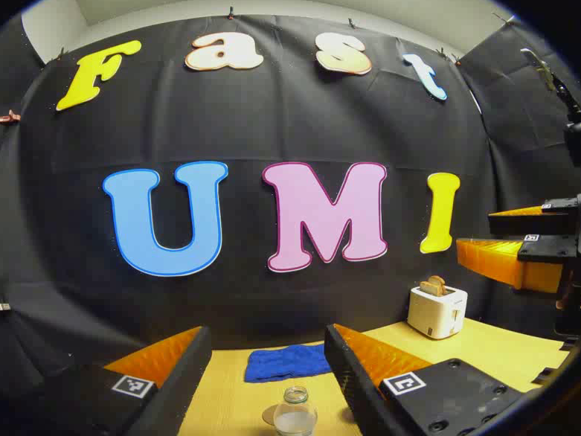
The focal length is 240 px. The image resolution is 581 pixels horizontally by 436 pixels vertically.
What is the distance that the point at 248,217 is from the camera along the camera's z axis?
58.0 centimetres

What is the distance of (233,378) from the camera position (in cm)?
49.0

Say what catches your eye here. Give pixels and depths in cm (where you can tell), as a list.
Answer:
- folded blue cloth [287,361]: 54.0 cm
- small clear water bottle [294,420]

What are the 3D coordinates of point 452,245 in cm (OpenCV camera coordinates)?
(60.8, 11.3, 73.2)

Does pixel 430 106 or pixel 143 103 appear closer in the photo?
pixel 143 103

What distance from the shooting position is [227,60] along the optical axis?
563 mm

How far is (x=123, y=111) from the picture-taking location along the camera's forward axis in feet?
1.640

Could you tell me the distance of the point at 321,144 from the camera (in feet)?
2.033

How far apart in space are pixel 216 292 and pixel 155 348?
0.504m

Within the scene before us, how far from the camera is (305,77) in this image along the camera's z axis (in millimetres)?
619

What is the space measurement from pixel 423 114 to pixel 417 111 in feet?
0.095

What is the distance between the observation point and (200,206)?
1.784ft

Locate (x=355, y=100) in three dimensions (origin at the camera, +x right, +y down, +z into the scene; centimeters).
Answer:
(21.9, -41.5, 65.1)

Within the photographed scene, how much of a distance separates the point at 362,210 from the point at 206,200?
0.415m

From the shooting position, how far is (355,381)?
0.246 ft

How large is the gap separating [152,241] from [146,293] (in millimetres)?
170

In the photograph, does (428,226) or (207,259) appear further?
(428,226)
